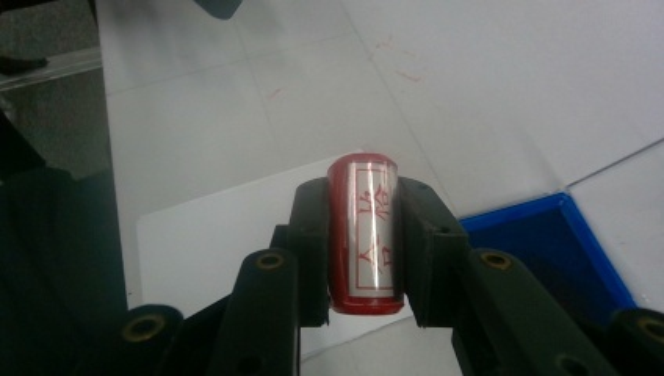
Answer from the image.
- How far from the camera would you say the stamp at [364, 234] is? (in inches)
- 3.4 in
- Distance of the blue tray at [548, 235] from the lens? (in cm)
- 19.3 cm
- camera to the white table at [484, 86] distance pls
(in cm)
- 25.7 cm
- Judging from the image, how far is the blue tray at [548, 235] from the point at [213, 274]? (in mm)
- 192 mm
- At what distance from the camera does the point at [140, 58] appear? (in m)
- 0.261 m
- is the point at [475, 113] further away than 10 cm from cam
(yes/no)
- yes
